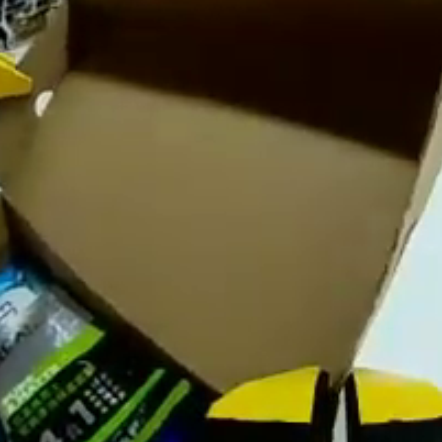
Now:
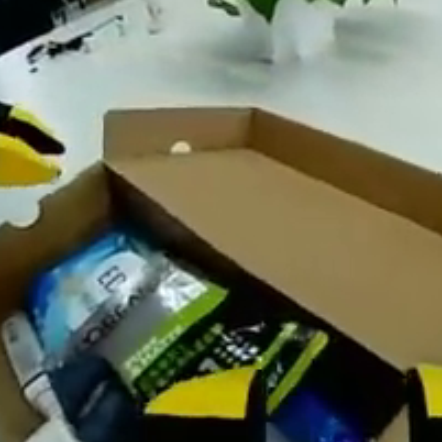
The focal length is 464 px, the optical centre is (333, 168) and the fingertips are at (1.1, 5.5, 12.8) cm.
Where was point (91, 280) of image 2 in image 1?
out of view
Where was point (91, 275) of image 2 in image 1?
out of view
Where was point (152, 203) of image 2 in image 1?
[41, 240]
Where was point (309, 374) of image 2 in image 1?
[168, 422]
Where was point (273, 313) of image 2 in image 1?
[143, 357]
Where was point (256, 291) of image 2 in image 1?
[127, 335]
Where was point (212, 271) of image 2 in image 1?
[91, 311]
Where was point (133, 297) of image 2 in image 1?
[19, 334]
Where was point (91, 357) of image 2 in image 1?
out of view
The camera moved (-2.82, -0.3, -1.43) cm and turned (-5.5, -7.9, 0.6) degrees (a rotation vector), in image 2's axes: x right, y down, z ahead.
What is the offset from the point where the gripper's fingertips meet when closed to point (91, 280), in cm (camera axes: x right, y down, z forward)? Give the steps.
Match in image 1: out of view, so can't triangulate
Depth: about 29.8 cm
Right of the camera: about -17.7 cm
Down from the camera: about 8.2 cm
Offset = (right, down, depth) - fingertips = (-17.7, 8.2, 29.8) - (1.1, 5.5, 12.8) = (-18.8, 2.7, 17.0) cm
Between the fingers? no
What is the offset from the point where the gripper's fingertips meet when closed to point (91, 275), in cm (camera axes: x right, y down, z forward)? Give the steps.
Match in image 1: out of view, so can't triangulate
Depth: about 30.3 cm
Right of the camera: about -17.9 cm
Down from the camera: about 8.0 cm
Offset = (right, down, depth) - fingertips = (-17.9, 8.0, 30.3) - (1.1, 5.5, 12.8) = (-19.0, 2.5, 17.5) cm
Between the fingers? no
